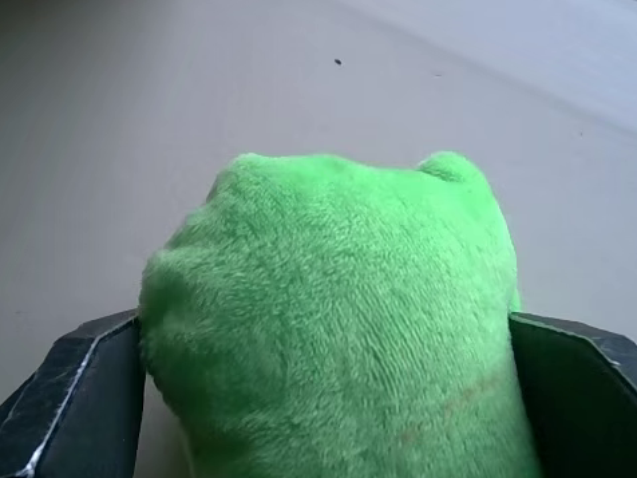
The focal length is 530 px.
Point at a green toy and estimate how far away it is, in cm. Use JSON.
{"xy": [332, 363], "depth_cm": 7.6}
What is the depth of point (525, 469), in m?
0.080
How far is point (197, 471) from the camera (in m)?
0.083
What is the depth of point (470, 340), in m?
0.082
